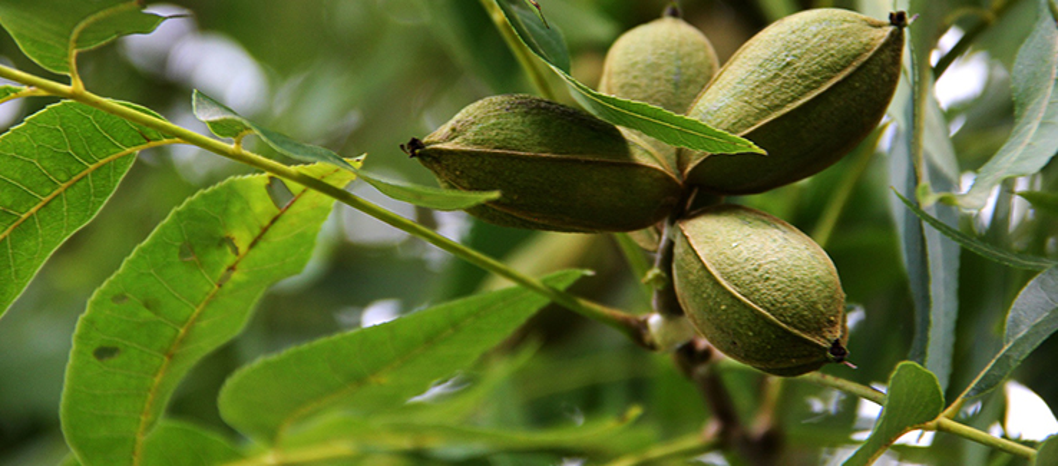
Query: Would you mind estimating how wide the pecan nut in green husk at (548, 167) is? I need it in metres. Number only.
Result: 0.021
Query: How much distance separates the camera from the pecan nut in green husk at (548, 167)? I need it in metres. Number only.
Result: 0.232
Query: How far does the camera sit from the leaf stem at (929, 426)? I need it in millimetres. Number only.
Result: 239
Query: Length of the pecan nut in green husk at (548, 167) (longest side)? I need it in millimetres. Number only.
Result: 46
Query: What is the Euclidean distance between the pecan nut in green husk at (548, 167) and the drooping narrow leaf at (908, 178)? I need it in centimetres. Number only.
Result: 7.4
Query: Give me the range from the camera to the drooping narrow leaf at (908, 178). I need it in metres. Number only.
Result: 0.260
